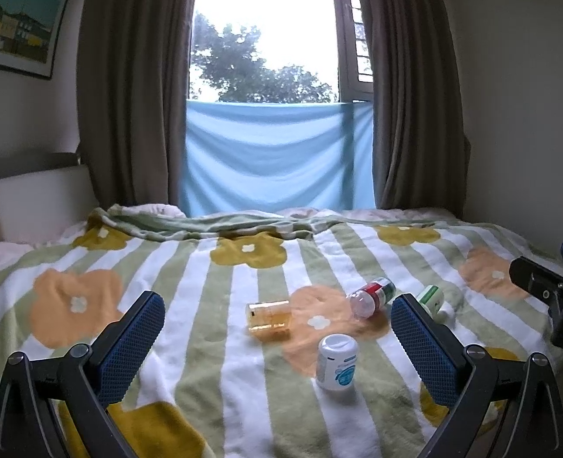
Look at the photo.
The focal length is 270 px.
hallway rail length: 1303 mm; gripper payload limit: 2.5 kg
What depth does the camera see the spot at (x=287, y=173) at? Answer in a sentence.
The distance from the camera to the spot at (x=287, y=173) comes out to 141.3 cm.
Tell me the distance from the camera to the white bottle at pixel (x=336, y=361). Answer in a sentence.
The picture puts the white bottle at pixel (x=336, y=361) at a depth of 34.6 cm.
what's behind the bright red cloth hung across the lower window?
The cloth is light blue, not red.
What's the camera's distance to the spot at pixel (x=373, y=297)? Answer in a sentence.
The distance between the lens and the spot at pixel (x=373, y=297) is 50.5 cm.
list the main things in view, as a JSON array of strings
["striped floral bedspread", "amber cylindrical container", "red and white cylindrical container", "green and white cylindrical container", "white cylindrical container with a blue mark", "dark curtains", "blue cloth over window", "window", "framed picture", "gripper fingers"]
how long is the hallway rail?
The hallway rail is 1303 mm long.
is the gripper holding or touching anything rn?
No, the gripper's fingers are open and not holding anything.
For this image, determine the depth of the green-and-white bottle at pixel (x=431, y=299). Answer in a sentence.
The picture puts the green-and-white bottle at pixel (x=431, y=299) at a depth of 46.9 cm.
